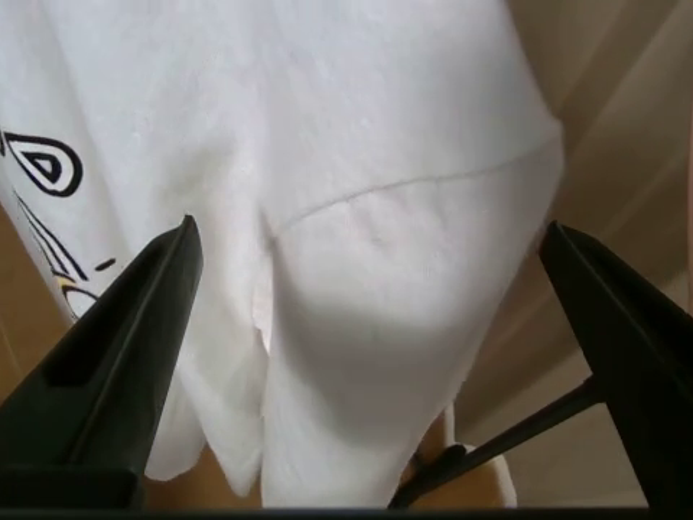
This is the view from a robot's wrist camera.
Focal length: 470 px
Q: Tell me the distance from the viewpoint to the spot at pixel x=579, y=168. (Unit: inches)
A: About 25 inches.
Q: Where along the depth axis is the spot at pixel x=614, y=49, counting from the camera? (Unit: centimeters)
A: I'd estimate 53 centimeters.
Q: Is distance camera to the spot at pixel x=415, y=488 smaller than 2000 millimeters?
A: Yes.
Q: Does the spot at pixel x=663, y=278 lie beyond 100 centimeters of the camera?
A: No.
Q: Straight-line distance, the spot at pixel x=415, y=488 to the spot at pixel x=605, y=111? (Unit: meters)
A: 0.83 meters or so.
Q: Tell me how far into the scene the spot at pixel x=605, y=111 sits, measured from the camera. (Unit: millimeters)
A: The camera is 570 millimeters from the spot at pixel x=605, y=111.
